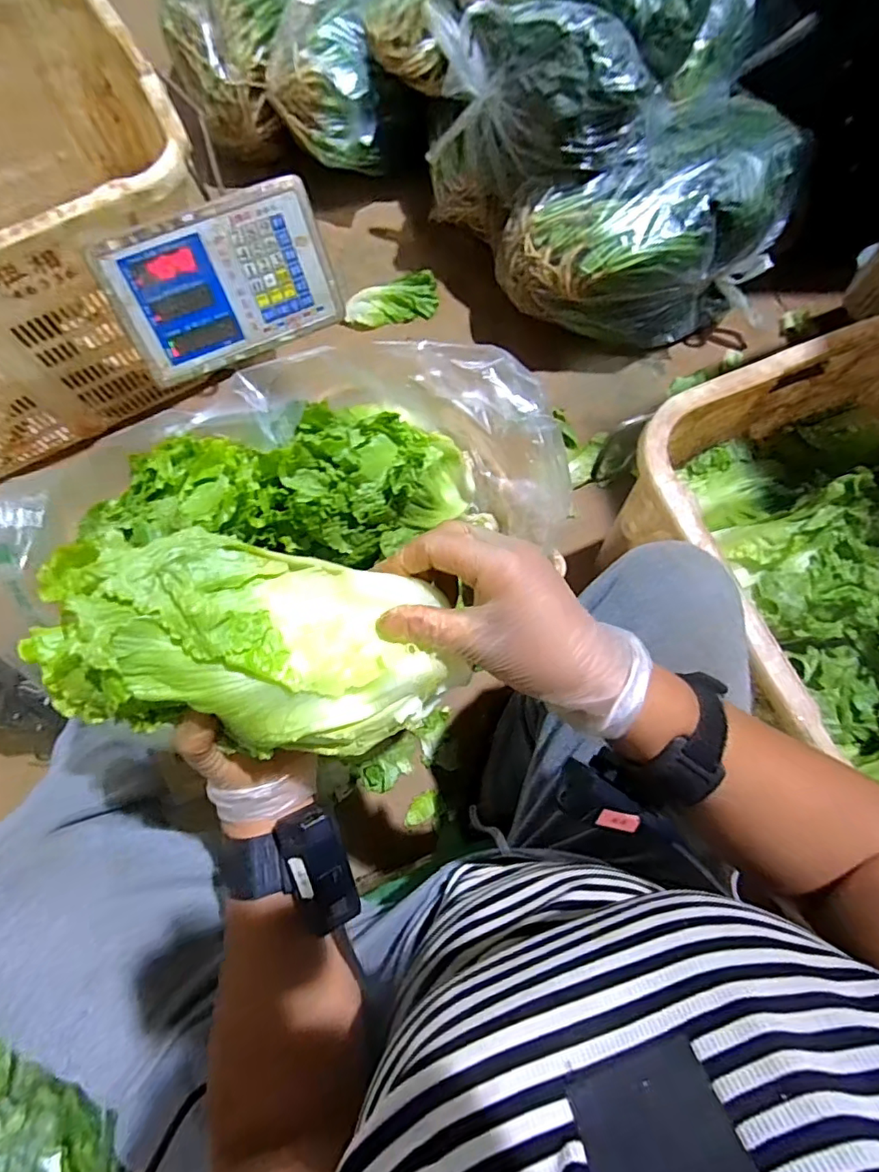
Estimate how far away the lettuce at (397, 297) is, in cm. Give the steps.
Endpoints: (345, 310), (439, 294)
Actual size ≈ 17.8 cm
Apparent size = √((439 − 345)² + (310 − 294)²) = 95 px
Focal length ≈ 540 px
Depth = focal length × actual size / apparent size = 540 × 17.8 / 95 = 101.2 cm
